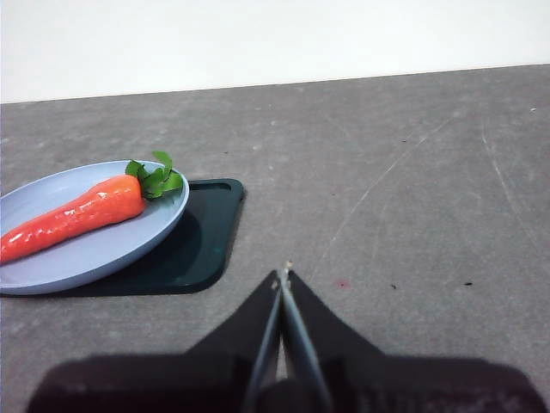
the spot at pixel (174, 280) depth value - 0.30 m
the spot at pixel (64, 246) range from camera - 0.34 m
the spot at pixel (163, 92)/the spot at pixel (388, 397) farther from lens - the spot at pixel (163, 92)
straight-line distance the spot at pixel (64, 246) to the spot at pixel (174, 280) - 0.12 m
